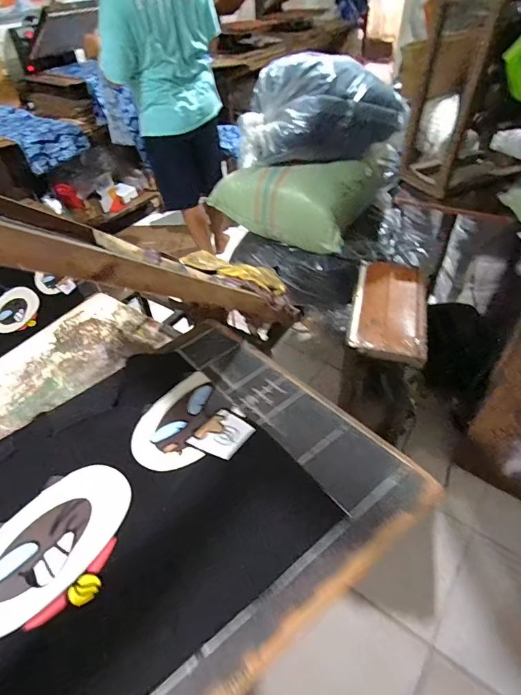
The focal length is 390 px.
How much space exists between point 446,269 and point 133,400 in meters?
1.881

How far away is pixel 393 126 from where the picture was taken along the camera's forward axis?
1.477 m

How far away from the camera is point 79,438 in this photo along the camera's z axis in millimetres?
672

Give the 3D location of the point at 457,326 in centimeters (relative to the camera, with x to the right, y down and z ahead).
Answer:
(80.8, -8.6, 160.3)

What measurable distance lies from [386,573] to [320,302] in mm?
1062

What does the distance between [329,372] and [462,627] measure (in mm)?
1024

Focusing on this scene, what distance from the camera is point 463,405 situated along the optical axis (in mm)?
1583

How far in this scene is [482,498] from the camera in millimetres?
1414

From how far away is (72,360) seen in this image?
998mm

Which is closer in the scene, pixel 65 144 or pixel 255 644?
pixel 255 644

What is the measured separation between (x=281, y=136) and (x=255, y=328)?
0.753 metres

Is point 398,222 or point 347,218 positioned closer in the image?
point 347,218

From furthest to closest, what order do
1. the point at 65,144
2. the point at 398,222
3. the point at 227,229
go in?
1. the point at 227,229
2. the point at 65,144
3. the point at 398,222

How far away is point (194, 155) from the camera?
7.159 feet

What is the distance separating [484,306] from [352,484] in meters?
1.770

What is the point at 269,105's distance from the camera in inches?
58.13

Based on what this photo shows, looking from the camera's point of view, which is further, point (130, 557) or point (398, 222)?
point (398, 222)

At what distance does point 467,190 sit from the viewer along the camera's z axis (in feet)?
5.138

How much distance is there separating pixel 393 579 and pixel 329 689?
34.6 cm

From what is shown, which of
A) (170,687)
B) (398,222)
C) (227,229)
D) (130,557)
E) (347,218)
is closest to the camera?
(170,687)

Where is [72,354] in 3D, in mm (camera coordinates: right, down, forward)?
(-489, 17, 1013)

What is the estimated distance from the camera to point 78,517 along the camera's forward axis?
546 millimetres

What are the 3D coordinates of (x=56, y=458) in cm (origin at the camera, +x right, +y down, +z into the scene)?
(-33.9, 18.4, 64.9)
